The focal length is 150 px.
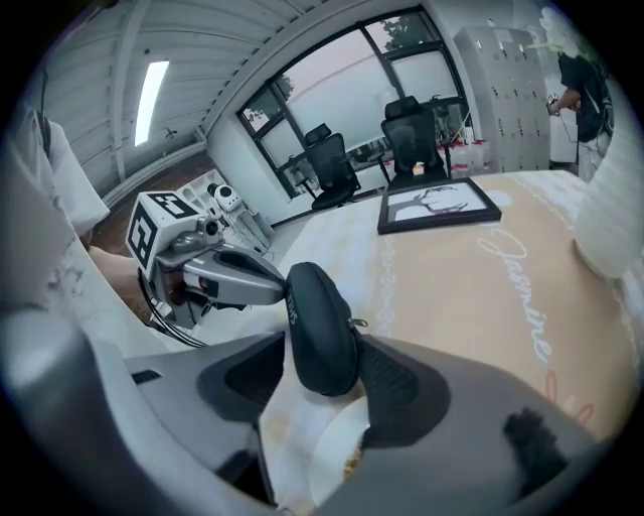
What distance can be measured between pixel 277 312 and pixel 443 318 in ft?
0.755

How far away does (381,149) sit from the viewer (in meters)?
2.059

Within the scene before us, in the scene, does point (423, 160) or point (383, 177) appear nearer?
point (423, 160)

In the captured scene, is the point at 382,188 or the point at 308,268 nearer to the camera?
the point at 308,268

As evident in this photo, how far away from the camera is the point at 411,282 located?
16.7cm

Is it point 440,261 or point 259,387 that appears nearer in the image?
point 259,387

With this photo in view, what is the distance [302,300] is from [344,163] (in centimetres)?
169.3

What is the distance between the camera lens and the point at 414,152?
1152mm

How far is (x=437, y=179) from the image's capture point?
0.963 metres

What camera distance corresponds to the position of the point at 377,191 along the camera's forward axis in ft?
7.395

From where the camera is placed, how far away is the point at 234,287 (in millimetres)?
129

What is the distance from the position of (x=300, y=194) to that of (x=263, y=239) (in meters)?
1.236

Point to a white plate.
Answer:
[332,454]

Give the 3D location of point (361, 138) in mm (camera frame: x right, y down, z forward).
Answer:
(586, -1926, 2009)

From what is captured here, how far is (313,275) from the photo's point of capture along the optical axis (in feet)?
0.425

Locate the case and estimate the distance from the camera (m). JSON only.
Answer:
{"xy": [319, 328], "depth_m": 0.096}

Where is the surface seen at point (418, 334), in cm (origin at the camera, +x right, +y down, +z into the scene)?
(9.0, 7.2, 12.4)

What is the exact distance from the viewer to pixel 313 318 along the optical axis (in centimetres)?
10.2

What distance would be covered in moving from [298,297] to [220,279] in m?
0.075
